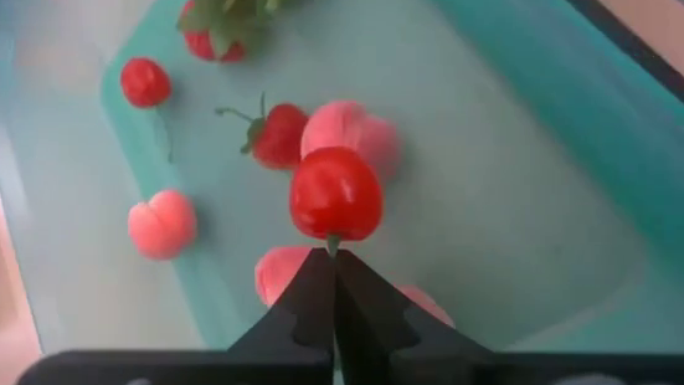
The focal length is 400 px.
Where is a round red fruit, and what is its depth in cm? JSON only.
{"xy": [145, 83], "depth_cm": 19.7}
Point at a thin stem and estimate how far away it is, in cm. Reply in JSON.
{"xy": [220, 111], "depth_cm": 19.3}
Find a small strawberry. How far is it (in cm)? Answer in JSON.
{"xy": [273, 143], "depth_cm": 15.9}
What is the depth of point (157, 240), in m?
0.184
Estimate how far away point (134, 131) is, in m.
0.229
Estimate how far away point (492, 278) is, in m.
0.127
